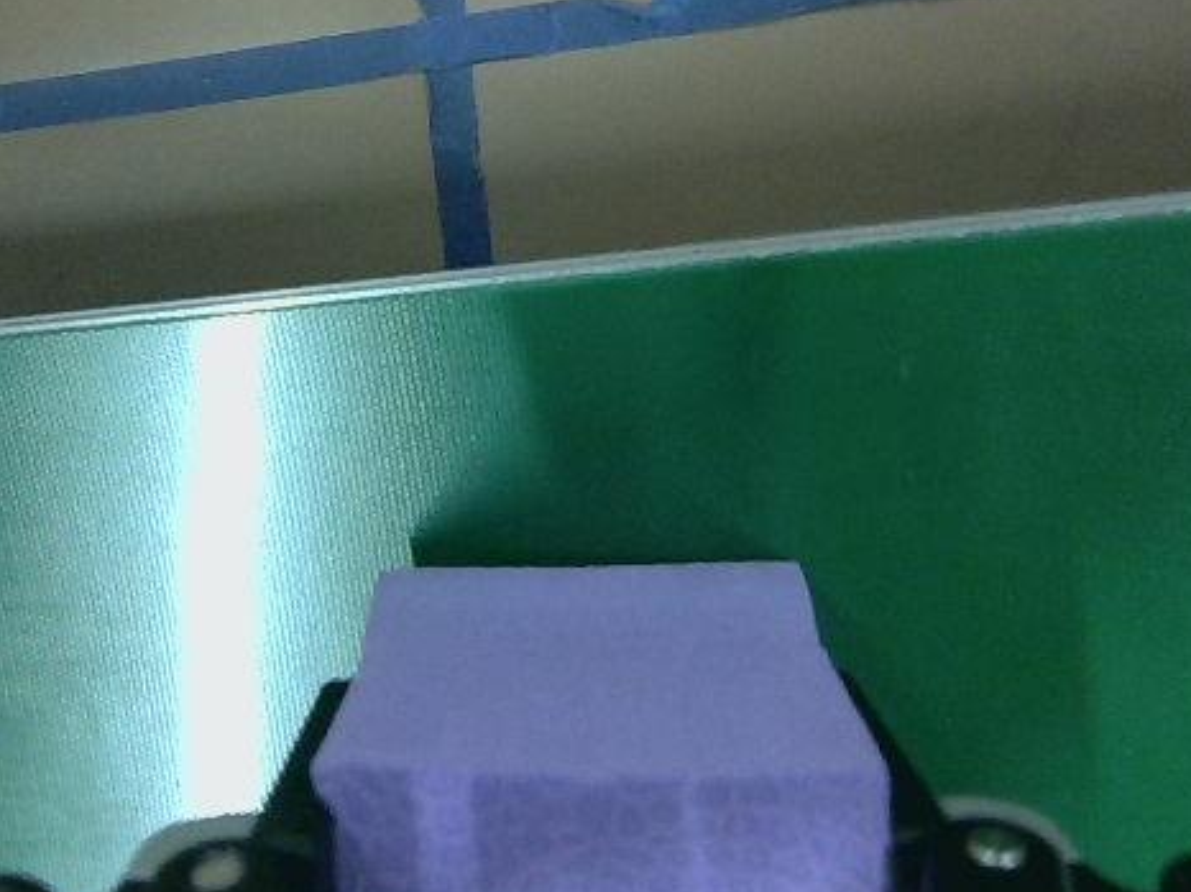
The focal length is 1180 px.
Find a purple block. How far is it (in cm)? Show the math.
Pixel: (604, 706)
Edge pixels: (325, 742), (875, 742)
Span in pixels = 875 - 325 = 550 px
Physical span ≈ 6.1 cm
Depth = focal length × physical span / span in pixels = 1180 × 6.1 / 550 = 13.1 cm
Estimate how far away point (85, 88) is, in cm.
25.2
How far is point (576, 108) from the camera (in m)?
0.234
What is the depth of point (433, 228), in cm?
24.3
